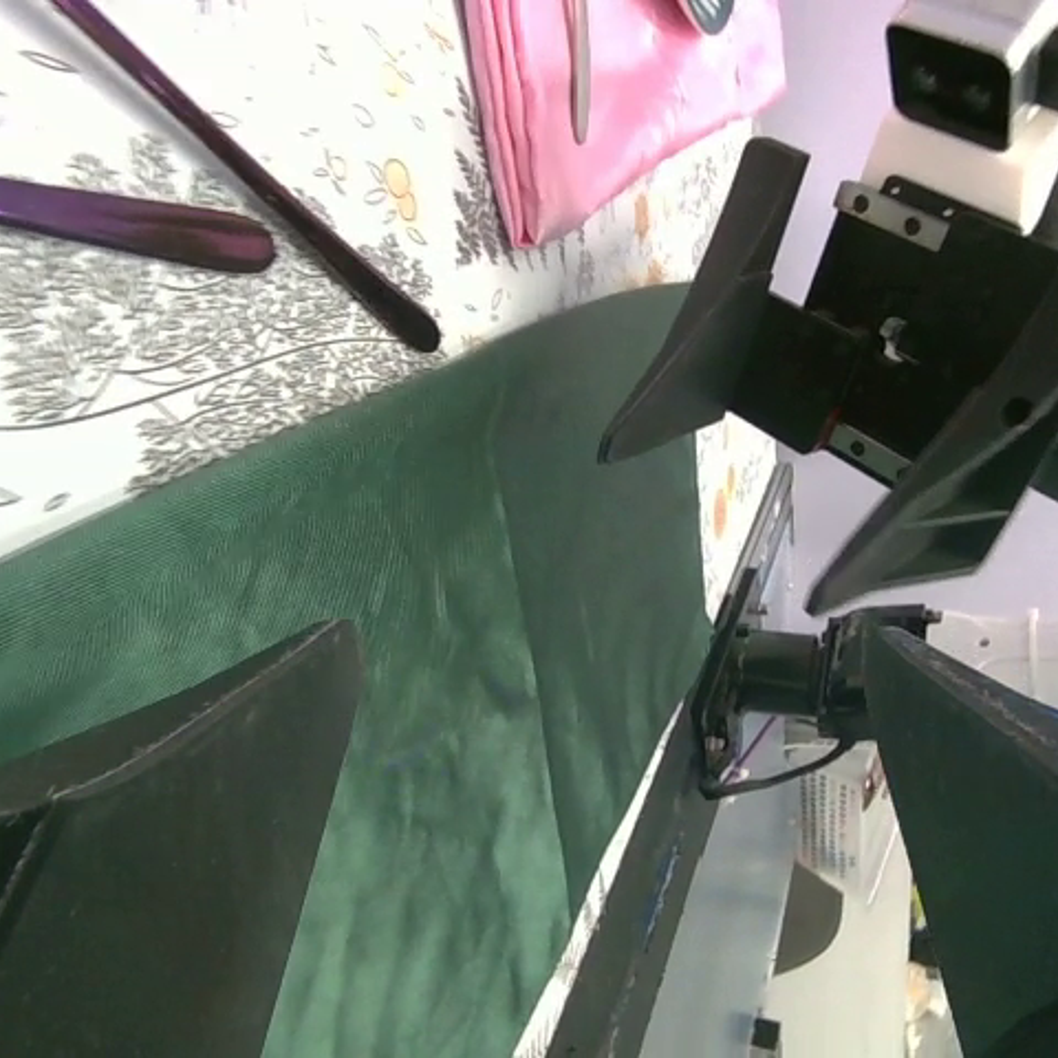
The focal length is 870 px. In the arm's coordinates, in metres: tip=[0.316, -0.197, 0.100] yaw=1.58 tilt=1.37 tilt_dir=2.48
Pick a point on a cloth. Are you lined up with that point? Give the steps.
Cloth: pixel (671, 82)
Going straight down, the gripper lands at: (230, 624)
Offset right in the picture ≈ 0.249 m
Offset up in the picture ≈ 0.233 m
Picture right, in the arm's axes = (cos(yaw), sin(yaw)) = (cos(1.58), sin(1.58)) = (-0.009, 1.000)
Picture up, in the arm's axes = (-sin(yaw), cos(yaw)) = (-1.000, -0.009)
Move = offset right × picture right + offset up × picture up = 0.249 × (-0.009, 1.000) + 0.233 × (-1.000, -0.009) = (-0.235, 0.247) m
New position = tip + move = (0.316, -0.197) + (-0.235, 0.247) = (0.081, 0.050) m
Distance to move = √((-0.235)² + 0.247²) = 0.341 m
Lined up (within 0.02 m)? 0.341 ≥ 0.02, so no
